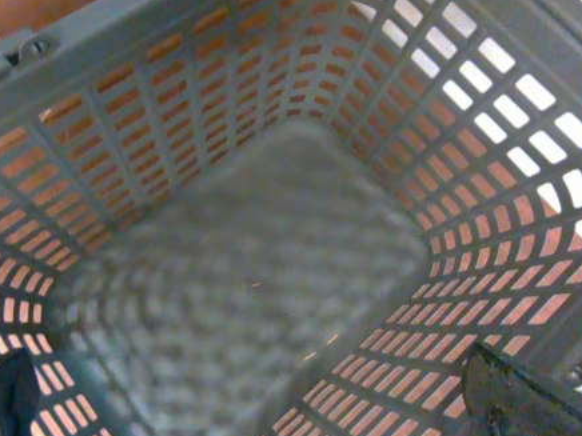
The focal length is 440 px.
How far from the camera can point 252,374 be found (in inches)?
16.31

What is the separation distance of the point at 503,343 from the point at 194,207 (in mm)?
306

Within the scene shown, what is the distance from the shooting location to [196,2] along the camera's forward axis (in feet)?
0.82

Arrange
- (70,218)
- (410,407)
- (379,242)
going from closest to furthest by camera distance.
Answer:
(410,407) < (70,218) < (379,242)

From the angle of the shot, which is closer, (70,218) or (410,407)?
(410,407)

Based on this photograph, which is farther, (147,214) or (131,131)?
(147,214)

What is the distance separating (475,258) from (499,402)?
1.070 feet

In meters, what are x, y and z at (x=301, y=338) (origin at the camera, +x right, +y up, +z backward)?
(0.009, -0.119, -0.431)

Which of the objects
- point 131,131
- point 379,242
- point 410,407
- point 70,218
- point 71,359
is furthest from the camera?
point 379,242

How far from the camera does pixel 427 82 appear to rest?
0.35 meters

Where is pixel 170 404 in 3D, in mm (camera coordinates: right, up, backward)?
(-112, -174, -393)

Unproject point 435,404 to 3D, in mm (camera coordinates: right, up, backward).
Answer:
(80, -104, -247)

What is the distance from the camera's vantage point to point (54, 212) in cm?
31.6

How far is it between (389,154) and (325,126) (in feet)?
0.29

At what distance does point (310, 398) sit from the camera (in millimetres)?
399

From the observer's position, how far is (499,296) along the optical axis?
31.0 cm

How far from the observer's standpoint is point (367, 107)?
416 mm

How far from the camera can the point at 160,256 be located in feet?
1.41

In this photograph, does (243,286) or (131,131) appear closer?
(131,131)

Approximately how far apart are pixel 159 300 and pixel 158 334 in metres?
0.03

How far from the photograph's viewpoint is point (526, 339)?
0.787ft

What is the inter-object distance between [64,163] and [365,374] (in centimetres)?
28.0

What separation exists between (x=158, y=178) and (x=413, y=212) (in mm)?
263
